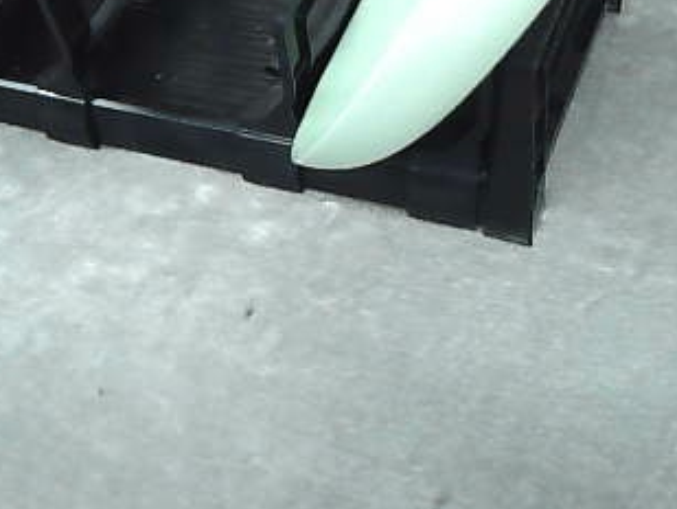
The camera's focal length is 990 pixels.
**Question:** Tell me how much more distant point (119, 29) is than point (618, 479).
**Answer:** 12.4 centimetres.

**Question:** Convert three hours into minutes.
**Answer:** Three hours is 180 minutes.

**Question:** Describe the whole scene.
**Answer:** A black plastic structure with raised dividers and a ridged inner surface sits along the top of the view. A smooth, pale green object with a rounded tip reaches over it from above. The rest of the view is a mostly bare, mottled grey surface with a few small dark specks.

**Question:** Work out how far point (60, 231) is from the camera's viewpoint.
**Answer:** 36.7 centimetres.

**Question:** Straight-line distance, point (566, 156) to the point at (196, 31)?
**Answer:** 15.8 centimetres.

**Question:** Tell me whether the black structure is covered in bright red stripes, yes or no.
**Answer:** No, it isn't.

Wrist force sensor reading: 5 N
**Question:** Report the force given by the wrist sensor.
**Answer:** The wrist sensor reads 5 N.

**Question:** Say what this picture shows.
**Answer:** A pale green, rounded, tapering object extends over the edge of a black plastic structure resting on a mottled grey surface.

